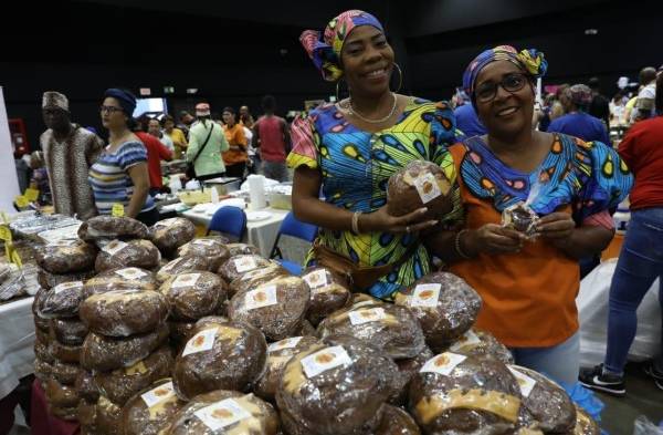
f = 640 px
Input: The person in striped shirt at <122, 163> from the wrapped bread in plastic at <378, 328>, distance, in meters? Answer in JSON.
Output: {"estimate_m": 2.15}
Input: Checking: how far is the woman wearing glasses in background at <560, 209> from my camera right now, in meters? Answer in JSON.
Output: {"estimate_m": 1.68}
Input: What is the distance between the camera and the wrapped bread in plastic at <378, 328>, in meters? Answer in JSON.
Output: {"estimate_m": 1.34}
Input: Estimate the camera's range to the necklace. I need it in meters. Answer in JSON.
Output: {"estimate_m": 1.89}
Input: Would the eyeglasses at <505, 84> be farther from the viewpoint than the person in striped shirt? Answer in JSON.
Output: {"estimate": false}
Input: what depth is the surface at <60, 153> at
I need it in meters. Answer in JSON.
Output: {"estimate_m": 3.38}
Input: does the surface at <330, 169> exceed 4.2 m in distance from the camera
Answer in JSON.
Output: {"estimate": false}
